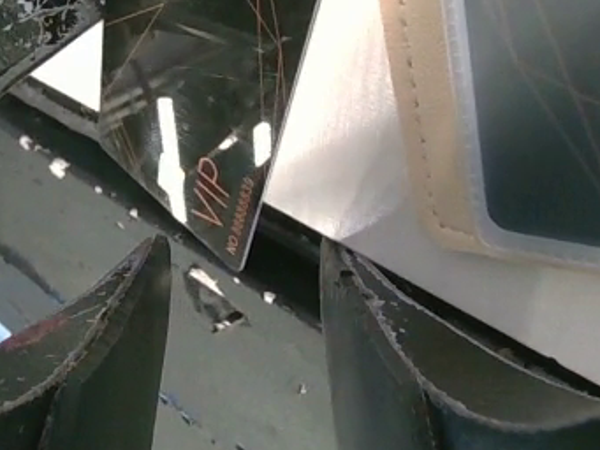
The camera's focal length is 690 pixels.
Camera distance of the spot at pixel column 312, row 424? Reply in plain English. That's 16.7 cm.
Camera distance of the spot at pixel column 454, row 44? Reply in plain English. That's 9.0 cm.
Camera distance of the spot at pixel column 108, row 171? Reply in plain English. That's 18.7 cm.
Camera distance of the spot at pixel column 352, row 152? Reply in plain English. That's 12.0 cm.
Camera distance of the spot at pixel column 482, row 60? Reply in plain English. That's 8.7 cm.
